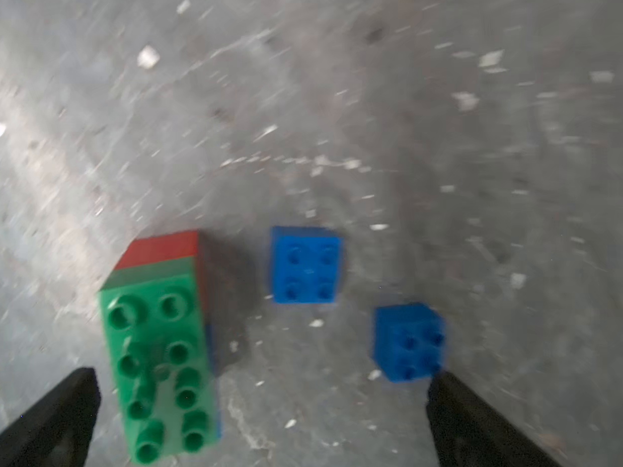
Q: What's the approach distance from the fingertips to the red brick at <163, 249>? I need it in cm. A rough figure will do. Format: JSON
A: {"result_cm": 6}
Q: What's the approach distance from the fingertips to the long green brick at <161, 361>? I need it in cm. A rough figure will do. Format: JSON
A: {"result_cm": 2}
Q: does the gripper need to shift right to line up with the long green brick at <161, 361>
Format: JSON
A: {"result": false}
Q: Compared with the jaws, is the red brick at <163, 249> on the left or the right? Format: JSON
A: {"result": "left"}
